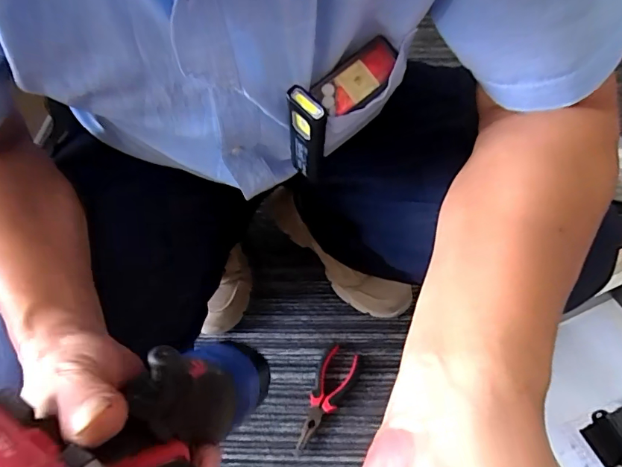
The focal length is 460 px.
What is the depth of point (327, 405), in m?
0.62
